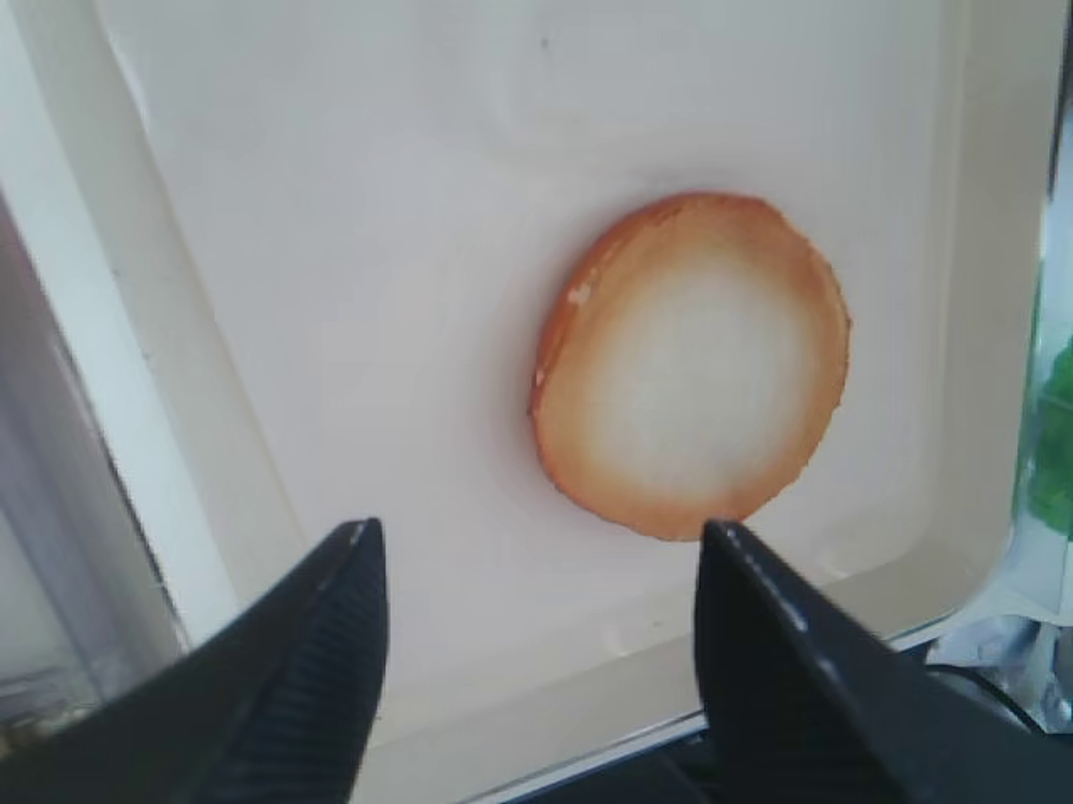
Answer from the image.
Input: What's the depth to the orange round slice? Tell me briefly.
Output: Around 24.3 centimetres.
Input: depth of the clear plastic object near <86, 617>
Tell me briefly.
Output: Close to 21.4 centimetres.
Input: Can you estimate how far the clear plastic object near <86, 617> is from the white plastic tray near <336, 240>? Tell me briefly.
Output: That's roughly 11.8 centimetres.
